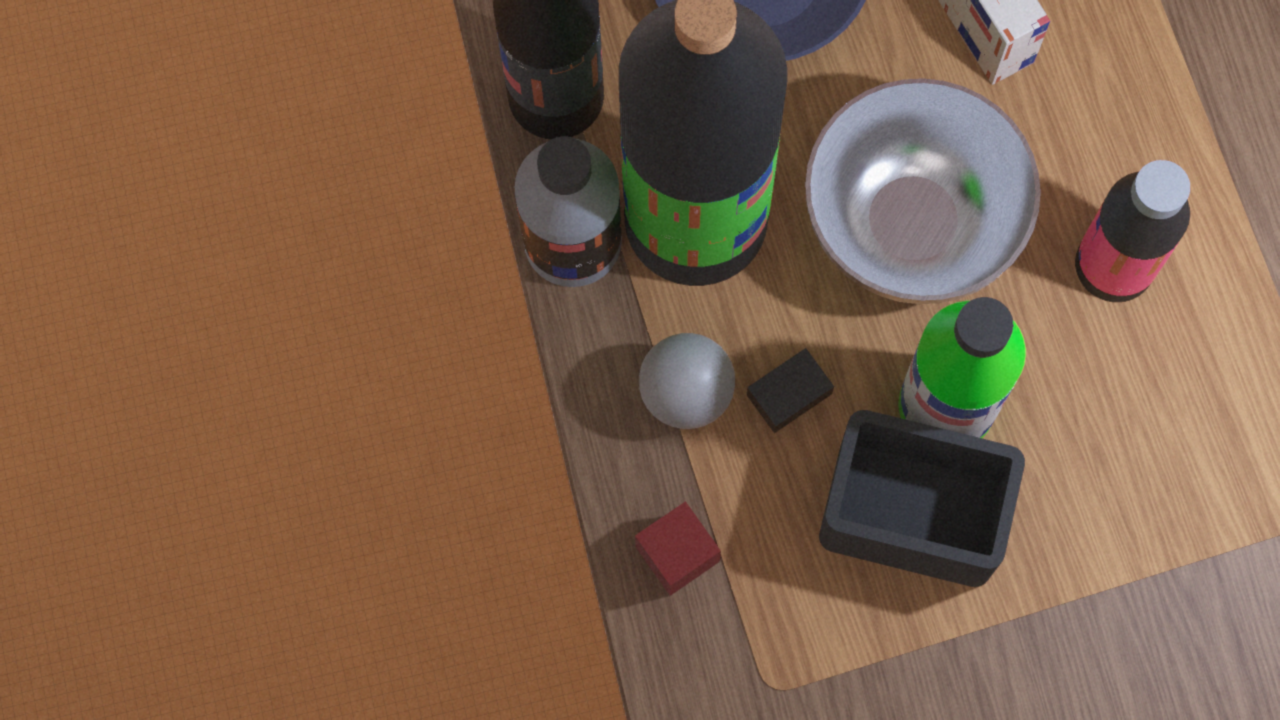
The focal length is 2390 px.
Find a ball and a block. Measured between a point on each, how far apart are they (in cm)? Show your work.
Ball: pixel (687, 380), depth ≈ 138.1 cm
Block: pixel (790, 390), depth ≈ 141.7 cm
Gap across the image ≈ 6.2 cm
Depth gap = 141.7 - 138.1 = 3.6 cm
Straight-line distance = sqrt(gap across the image^2 + depth gap^2) = sqrt(6.2^2 + 3.6^2) = 7.2 cm
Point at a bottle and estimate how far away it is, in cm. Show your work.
Position in the image: (1134, 232)
Edge pixels: (1099, 208), (1171, 252)
Size in the image = sqrt((1171 - 1099)^2 + (252 - 208)^2) = 84 px
Real size ≈ 4.8 cm
Depth = focal length * real size / size in the image = 2390 * 4.8 / 84 = 136.6 cm
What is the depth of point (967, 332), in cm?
126.4
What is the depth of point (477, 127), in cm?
240.8
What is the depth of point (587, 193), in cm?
134.5
